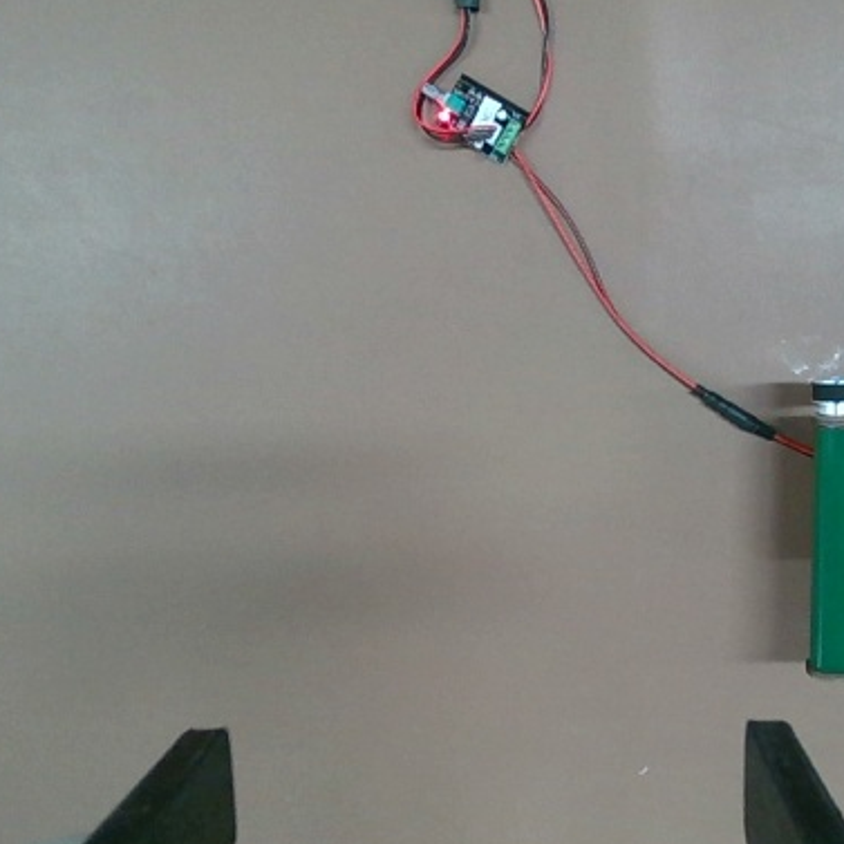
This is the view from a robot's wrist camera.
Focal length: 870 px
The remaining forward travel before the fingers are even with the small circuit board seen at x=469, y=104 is 0.388 metres.
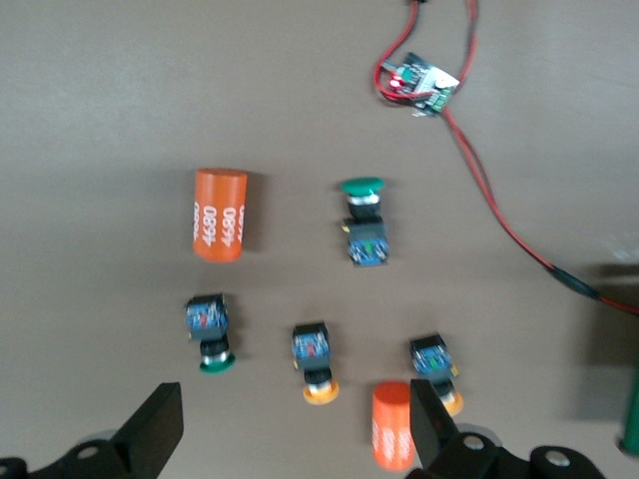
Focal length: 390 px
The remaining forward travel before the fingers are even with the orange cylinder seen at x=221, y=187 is 0.188 metres.
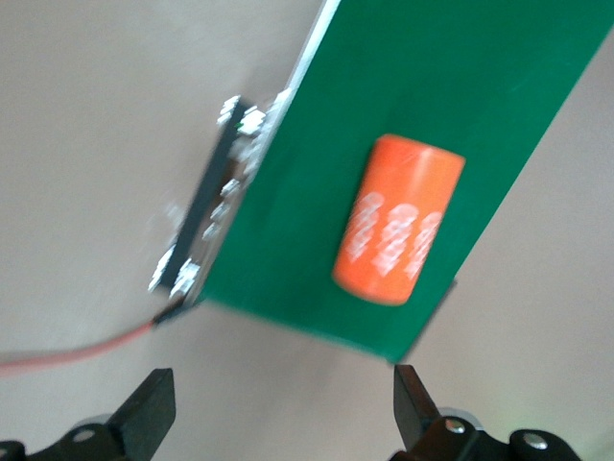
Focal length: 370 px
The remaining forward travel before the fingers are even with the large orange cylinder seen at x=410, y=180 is 0.036 metres.
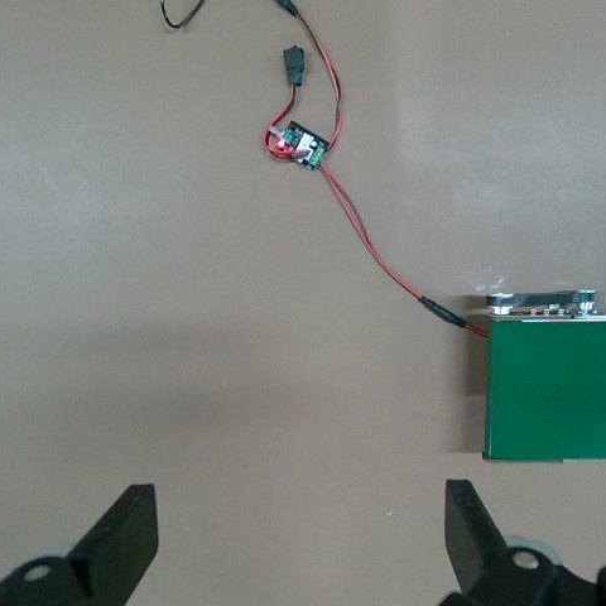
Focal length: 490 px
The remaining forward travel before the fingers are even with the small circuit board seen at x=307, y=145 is 0.389 metres.
